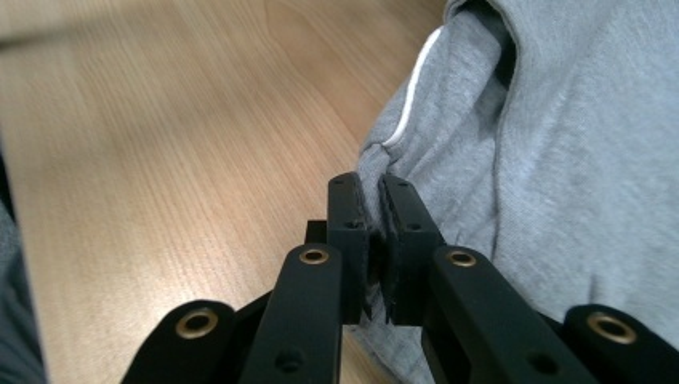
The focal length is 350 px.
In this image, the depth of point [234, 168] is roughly 14.2 cm.
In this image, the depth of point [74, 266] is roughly 12.1 cm.
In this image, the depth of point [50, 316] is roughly 11.3 cm.
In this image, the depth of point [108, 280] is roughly 11.9 cm.
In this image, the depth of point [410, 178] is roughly 13.2 cm.
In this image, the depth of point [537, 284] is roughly 10.6 cm.
